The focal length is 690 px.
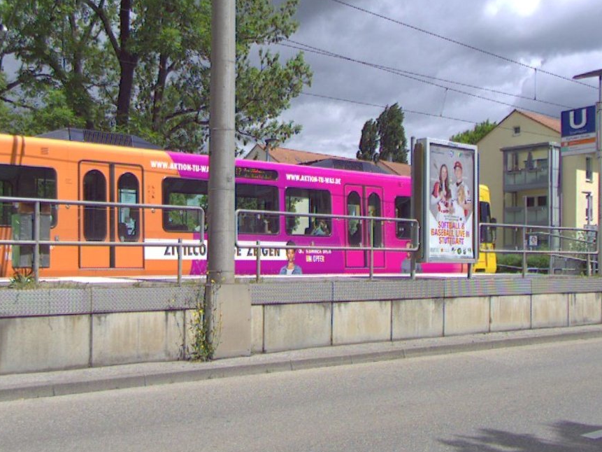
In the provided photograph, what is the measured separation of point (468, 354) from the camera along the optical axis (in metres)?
9.77

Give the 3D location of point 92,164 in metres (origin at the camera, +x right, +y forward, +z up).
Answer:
(-4.10, 13.13, 1.18)

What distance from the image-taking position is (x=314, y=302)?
9453 millimetres

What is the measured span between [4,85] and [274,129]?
12.8 metres

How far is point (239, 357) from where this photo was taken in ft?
25.5

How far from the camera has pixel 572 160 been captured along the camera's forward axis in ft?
170

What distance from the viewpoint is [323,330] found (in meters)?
9.56

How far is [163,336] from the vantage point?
7.72m

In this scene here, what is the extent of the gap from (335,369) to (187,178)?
33.0 feet

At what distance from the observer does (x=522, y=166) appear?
171 ft

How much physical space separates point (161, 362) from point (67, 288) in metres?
1.29

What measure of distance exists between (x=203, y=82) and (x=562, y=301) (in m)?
8.56

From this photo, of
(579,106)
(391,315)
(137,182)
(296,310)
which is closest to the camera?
(296,310)

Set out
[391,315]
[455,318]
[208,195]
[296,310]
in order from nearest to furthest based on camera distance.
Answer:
[208,195]
[296,310]
[391,315]
[455,318]

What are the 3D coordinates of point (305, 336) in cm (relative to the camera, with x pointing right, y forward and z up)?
(4, 925, -141)

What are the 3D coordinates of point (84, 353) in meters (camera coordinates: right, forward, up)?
(-2.32, 7.11, -1.32)

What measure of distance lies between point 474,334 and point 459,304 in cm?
70

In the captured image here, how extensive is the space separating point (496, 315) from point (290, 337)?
180 inches

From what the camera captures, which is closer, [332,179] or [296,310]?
[296,310]

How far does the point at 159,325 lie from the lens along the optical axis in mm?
7713

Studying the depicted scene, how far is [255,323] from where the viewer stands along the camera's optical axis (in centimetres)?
871

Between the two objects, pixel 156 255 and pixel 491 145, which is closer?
pixel 156 255

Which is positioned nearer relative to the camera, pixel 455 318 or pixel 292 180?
pixel 455 318
